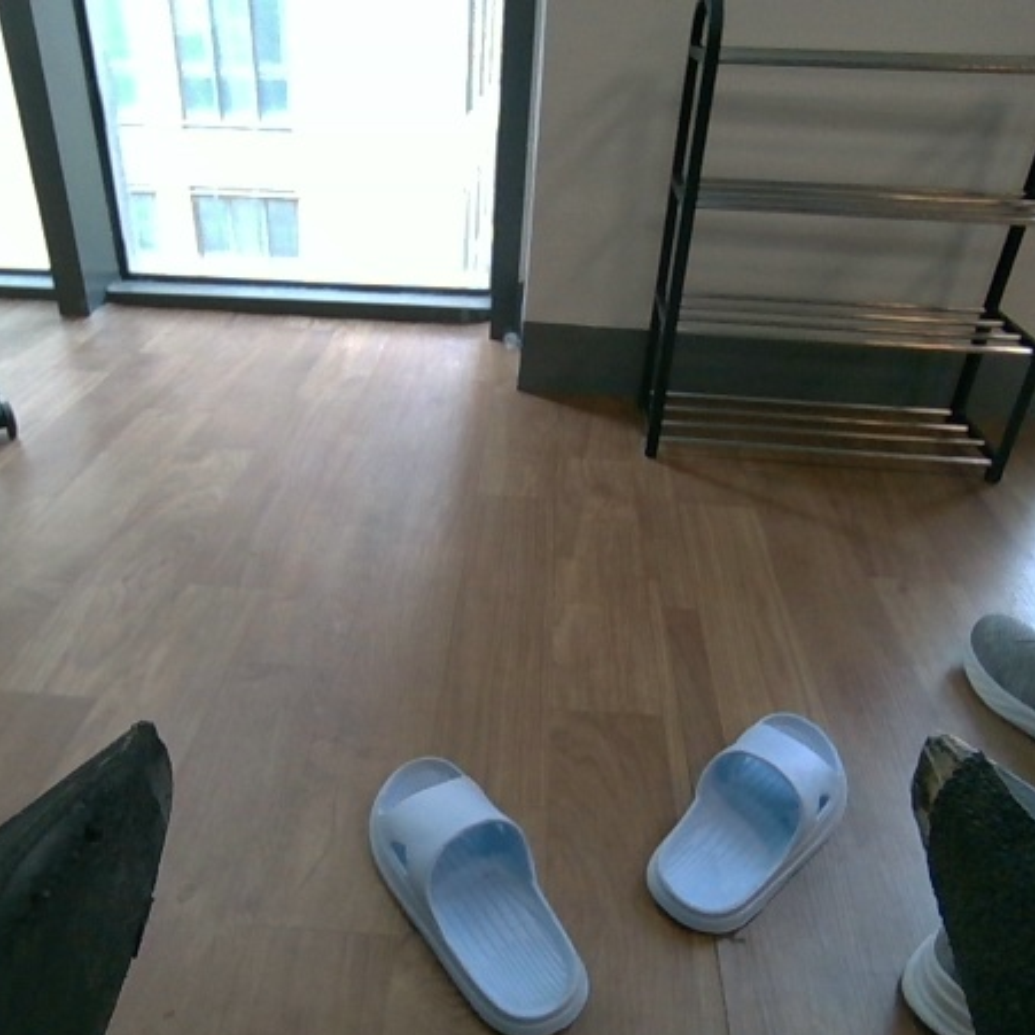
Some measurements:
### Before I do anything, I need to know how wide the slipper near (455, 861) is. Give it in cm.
Something like 9.1 centimetres.

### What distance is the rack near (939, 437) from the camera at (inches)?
Roughly 51.6 inches from the viewpoint.

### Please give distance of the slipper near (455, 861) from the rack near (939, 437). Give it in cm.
Around 104.0 centimetres.

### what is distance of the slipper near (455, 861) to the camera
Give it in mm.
Close to 652 millimetres.

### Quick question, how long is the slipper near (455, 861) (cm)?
Probably 22.5 centimetres.

